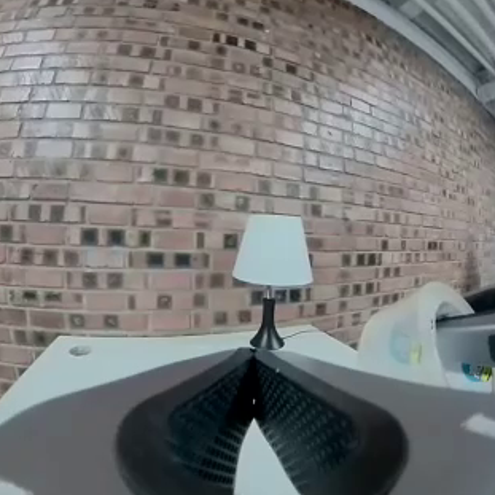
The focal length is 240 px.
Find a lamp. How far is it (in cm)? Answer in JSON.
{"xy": [272, 257], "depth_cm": 56.2}
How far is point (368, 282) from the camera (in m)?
0.903
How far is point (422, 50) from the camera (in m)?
1.198
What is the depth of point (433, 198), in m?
1.092
